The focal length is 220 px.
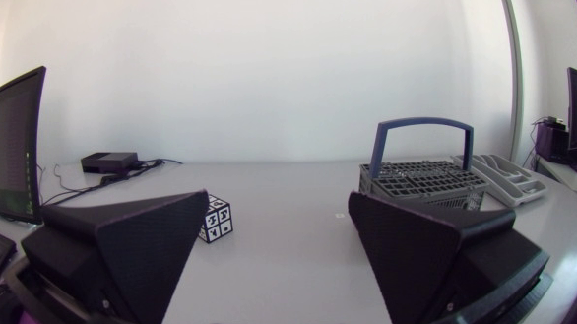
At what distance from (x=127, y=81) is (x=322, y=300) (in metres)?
0.963

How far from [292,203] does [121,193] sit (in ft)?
1.590

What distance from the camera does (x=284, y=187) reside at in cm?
60.6

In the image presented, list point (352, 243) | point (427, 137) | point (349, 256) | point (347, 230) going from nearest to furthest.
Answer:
point (349, 256) < point (352, 243) < point (347, 230) < point (427, 137)

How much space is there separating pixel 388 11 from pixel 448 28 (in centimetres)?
35.2

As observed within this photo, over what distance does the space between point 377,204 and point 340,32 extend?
799 millimetres

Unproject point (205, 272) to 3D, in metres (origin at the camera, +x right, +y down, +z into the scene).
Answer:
(-0.122, 0.169, 0.291)

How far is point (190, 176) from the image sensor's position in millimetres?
662

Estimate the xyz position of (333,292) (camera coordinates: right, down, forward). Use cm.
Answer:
(6.2, 17.8, 26.1)

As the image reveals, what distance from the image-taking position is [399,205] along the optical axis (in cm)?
7.2

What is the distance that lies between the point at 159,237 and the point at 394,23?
973 mm

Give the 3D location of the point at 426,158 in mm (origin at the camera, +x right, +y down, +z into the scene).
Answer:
(597, -4, 833)

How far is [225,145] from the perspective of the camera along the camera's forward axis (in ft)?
2.618

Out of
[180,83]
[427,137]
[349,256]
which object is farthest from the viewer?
[427,137]

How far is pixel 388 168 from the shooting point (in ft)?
1.242

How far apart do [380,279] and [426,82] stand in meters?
0.966

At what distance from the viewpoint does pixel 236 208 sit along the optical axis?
49.2cm

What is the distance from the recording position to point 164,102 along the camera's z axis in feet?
2.402

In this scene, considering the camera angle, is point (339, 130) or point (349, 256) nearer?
point (349, 256)

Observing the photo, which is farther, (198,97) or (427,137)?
(427,137)

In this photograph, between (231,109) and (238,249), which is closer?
(238,249)

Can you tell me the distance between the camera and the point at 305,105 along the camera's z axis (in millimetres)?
775

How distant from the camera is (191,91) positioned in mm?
729
